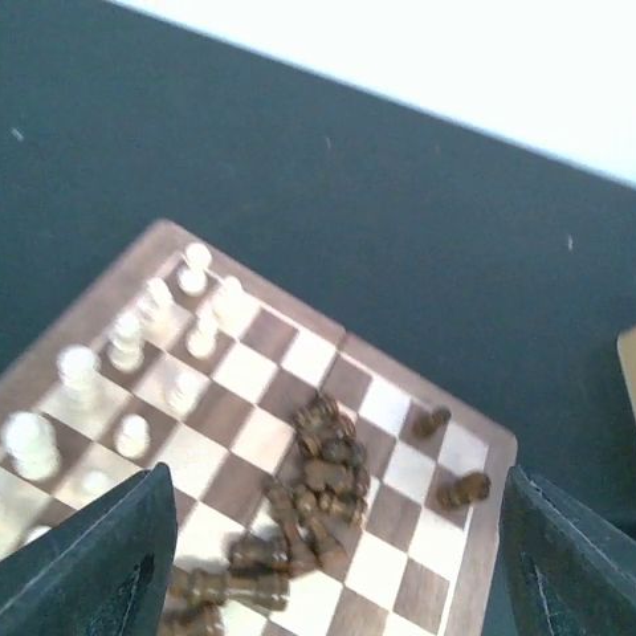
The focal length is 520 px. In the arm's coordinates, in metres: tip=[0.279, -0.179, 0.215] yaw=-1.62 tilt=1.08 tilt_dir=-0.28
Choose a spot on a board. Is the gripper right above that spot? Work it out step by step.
Board: at (416, 573)
Where the gripper would land: (185, 592)
Gap right in the picture ≈ 0.126 m
Gap up in the picture ≈ 0.018 m
Picture right, in the arm's axes = (cos(yaw), sin(yaw)) = (cos(-1.62), sin(-1.62)) = (-0.049, -0.999)
Picture up, in the arm's axes = (-sin(yaw), cos(yaw)) = (0.999, -0.049)
Move = gap right · picture right + gap up · picture up = 0.126 · (-0.049, -0.999) + 0.018 · (0.999, -0.049) = (0.012, -0.127) m
Goal = tip + move = (0.279, -0.179) + (0.012, -0.127) = (0.291, -0.306) m
Distance to move = √(0.012² + (-0.127)²) = 0.128 m
Lined up (within 0.02 m)? 0.128 ≥ 0.02, so no
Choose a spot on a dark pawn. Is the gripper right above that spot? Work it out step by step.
Dark pawn: at (433, 420)
Where the gripper would land: (185, 592)
Gap right in the picture ≈ 0.132 m
Gap up in the picture ≈ 0.102 m
Picture right, in the arm's axes = (cos(yaw), sin(yaw)) = (cos(-1.62), sin(-1.62)) = (-0.049, -0.999)
Picture up, in the arm's axes = (-sin(yaw), cos(yaw)) = (0.999, -0.049)
Move = gap right · picture right + gap up · picture up = 0.132 · (-0.049, -0.999) + 0.102 · (0.999, -0.049) = (0.095, -0.137) m
Goal = tip + move = (0.279, -0.179) + (0.095, -0.137) = (0.374, -0.316) m
Distance to move = √(0.095² + (-0.137)²) = 0.167 m
Lined up (within 0.02 m)? 0.167 ≥ 0.02, so no
